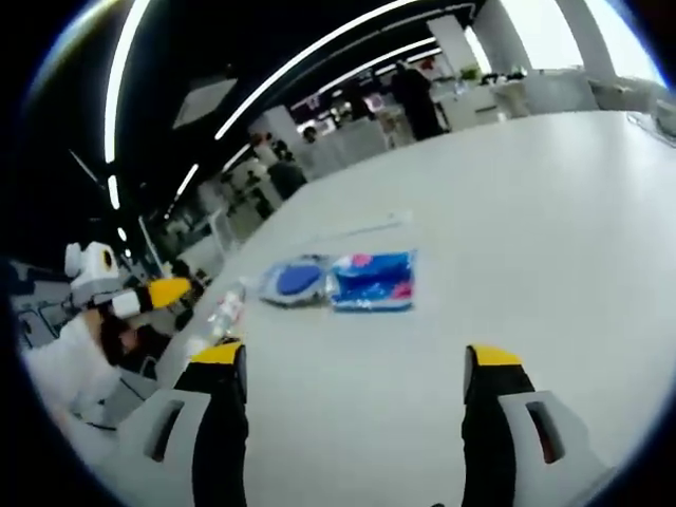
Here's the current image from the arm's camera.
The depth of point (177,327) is 57.9 cm.
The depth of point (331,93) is 314.6 cm.
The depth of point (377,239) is 42.2 cm.
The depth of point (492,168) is 40.9 cm.
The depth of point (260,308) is 43.2 cm.
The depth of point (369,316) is 28.5 cm.
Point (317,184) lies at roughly 107.6 cm from the camera.
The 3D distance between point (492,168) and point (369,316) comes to 42.0 cm.
